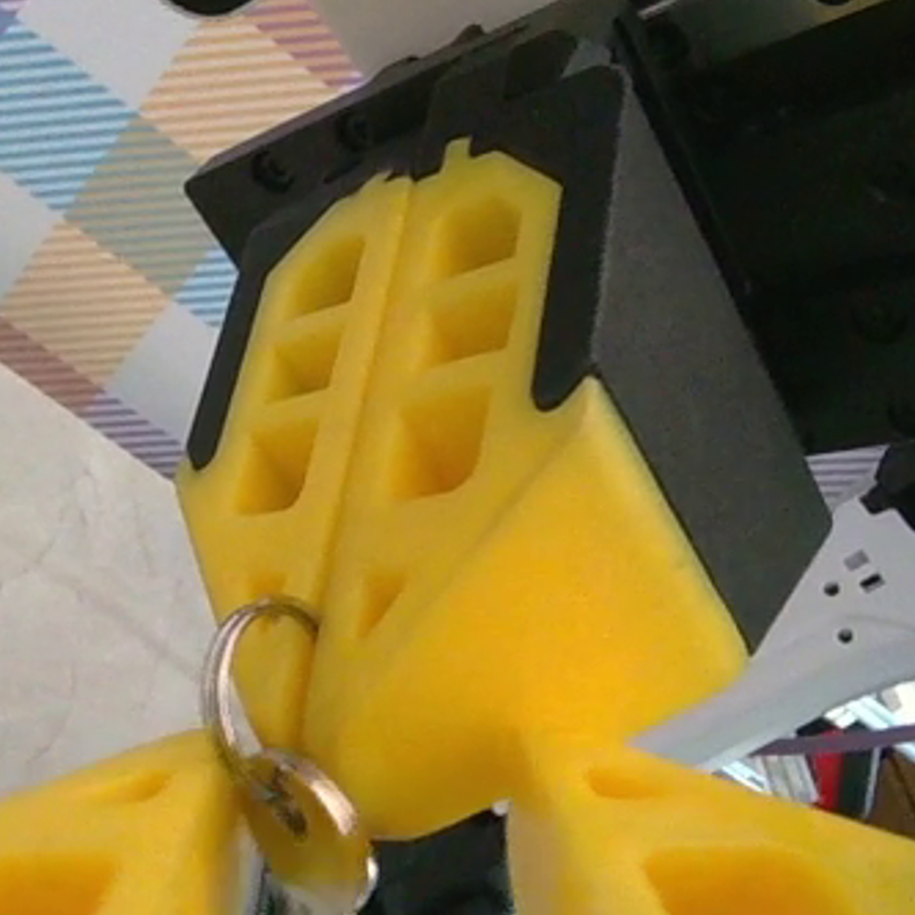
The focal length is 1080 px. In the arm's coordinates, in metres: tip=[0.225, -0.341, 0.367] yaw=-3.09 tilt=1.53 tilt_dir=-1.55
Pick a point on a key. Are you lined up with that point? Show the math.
Key: at (306, 825)
Going straight down, the gripper lands at: (375, 785)
Offset right in the picture: about -0.005 m
Offset up in the picture: about -0.005 m
Picture right, in the arm's axes = (cos(yaw), sin(yaw)) = (cos(-3.09), sin(-3.09)) = (-0.999, -0.052)
Picture up, in the arm's axes = (-sin(yaw), cos(yaw)) = (0.052, -0.999)
Move = offset right * picture right + offset up * picture up = -0.005 * (-0.999, -0.052) + (-0.005) * (0.052, -0.999) = (0.005, 0.005) m
Goal = tip + move = (0.225, -0.341) + (0.005, 0.005) = (0.230, -0.336) m
Distance to move = sqrt(0.005^2 + 0.005^2) = 0.007 m
Lined up (within 0.02 m)? 0.007 < 0.02, so yes
